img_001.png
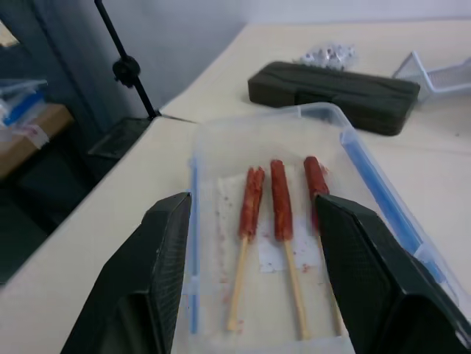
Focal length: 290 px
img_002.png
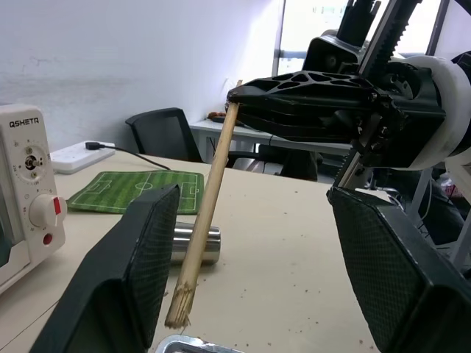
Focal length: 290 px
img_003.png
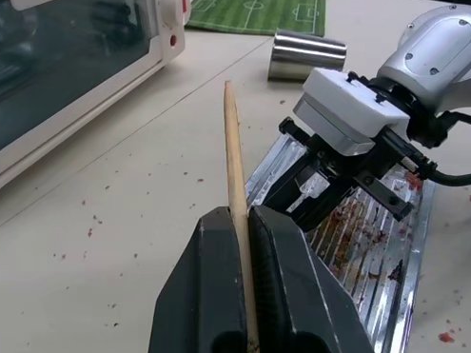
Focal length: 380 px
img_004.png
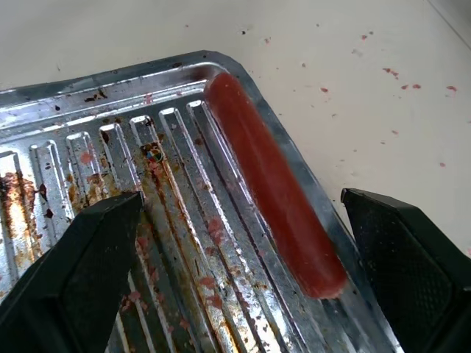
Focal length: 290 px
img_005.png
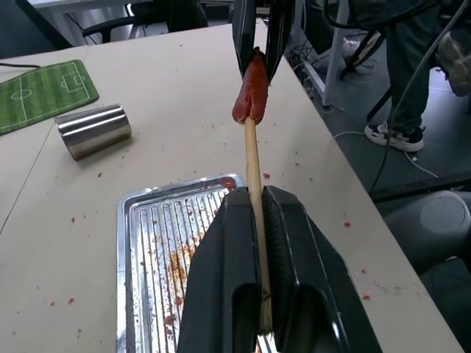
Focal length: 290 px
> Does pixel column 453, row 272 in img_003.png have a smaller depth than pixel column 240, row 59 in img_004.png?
No
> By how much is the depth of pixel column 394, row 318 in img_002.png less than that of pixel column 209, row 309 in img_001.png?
5.7 inches
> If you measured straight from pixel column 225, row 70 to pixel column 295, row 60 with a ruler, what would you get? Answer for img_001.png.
Roughly 4.8 inches
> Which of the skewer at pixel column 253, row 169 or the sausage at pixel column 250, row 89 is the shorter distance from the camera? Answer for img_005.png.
The skewer
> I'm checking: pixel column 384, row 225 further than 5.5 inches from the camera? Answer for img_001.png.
No
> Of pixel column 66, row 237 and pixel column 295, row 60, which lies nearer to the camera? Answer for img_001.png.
Pixel column 66, row 237
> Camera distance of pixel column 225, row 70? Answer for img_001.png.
Roughly 20.2 inches
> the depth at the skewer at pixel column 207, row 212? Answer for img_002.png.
Roughly 3.6 inches
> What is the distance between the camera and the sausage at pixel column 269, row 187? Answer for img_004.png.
Roughly 4.3 inches
